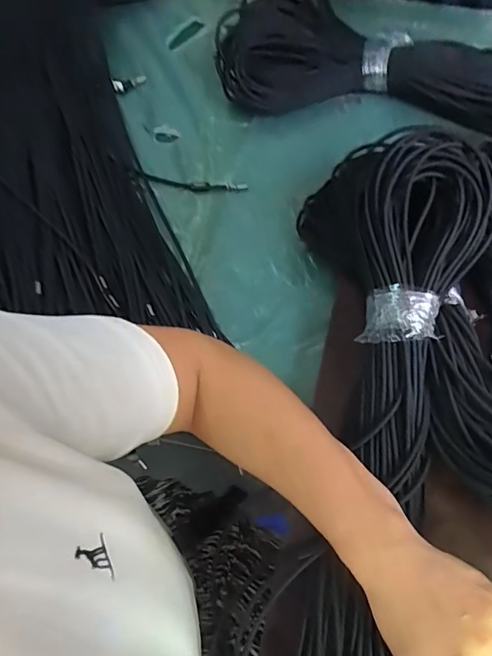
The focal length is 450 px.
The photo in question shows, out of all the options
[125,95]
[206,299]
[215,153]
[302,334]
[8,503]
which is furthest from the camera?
[125,95]

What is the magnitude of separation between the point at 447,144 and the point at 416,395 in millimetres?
223

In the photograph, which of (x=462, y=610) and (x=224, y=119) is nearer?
(x=462, y=610)

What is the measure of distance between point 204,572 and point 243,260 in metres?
0.328

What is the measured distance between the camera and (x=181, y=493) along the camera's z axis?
511mm

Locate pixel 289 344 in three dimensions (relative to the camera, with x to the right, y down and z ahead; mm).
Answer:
(46, 22, 450)

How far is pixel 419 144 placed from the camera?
407 millimetres

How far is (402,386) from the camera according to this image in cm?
33.5

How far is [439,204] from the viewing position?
1.297 ft

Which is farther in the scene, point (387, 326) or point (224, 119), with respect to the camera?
point (224, 119)

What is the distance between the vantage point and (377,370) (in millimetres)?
353

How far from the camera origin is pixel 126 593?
241 mm

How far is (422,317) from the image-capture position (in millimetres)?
355

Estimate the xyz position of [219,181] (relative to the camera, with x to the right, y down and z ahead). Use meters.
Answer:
(-0.020, -0.151, 0.562)

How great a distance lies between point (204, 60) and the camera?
652 millimetres

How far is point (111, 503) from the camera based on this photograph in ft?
0.886

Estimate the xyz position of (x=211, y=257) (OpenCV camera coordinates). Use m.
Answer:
(-0.029, -0.064, 0.513)

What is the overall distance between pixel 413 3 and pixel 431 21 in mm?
30

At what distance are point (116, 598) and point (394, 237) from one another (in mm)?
325

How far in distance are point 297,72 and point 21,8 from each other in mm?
386

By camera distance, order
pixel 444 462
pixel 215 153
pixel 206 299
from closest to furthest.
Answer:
pixel 444 462 → pixel 206 299 → pixel 215 153

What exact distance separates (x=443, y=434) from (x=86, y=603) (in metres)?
0.260

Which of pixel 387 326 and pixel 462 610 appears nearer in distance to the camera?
pixel 462 610
